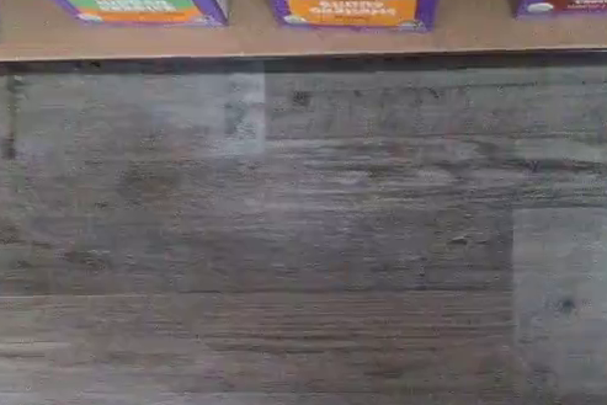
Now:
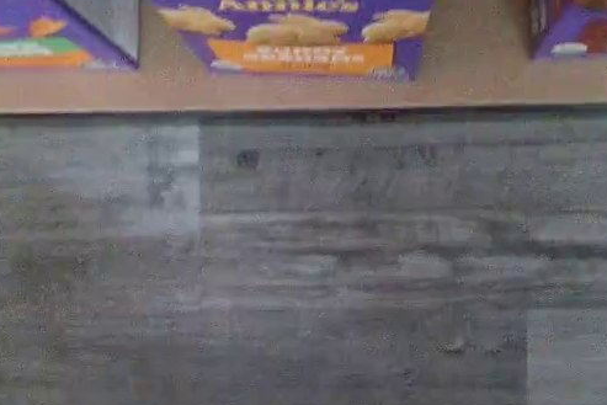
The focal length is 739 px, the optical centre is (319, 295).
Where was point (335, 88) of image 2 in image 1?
[371, 37]
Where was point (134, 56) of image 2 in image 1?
[225, 13]
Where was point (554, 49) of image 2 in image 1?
[530, 7]
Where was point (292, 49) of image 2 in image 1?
[344, 3]
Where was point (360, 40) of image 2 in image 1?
out of view
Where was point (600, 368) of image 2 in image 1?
[567, 253]
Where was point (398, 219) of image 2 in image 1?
[416, 142]
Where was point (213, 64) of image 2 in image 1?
[285, 18]
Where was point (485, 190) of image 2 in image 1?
[482, 119]
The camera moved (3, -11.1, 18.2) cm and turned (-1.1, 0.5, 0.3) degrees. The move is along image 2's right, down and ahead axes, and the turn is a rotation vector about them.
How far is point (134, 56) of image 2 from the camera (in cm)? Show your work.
Same point in image 1: (225, 13)
Lens distortion: small
Corrected for the turn = (225, 13) rotated by (1.1, -0.5, -0.3) degrees = (216, -3)
Disparity in x = 216 - 134 = 82 px
Pixels from centre = 216 - 319 = -103 px
Depth = (focal length * move right - pixels from centre * move ahead) / disparity = (739 * 3 - (-103) * 18.2) / 82 = (2217 - (-1874.6)) / 82 = 4091.6 / 82 = 49.9 cm
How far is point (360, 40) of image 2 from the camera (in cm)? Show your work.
Same point in image 1: out of view, so can't triangulate
Estimated depth ≈ 40.7 cm
